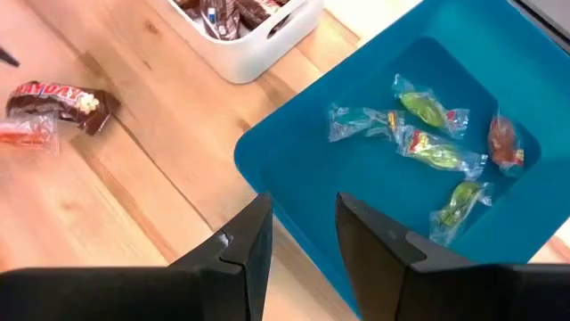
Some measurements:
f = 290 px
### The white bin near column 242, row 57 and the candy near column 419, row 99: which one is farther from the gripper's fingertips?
The candy.

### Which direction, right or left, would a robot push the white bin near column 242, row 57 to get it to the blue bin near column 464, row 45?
Right.

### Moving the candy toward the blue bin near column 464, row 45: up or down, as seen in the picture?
Up.

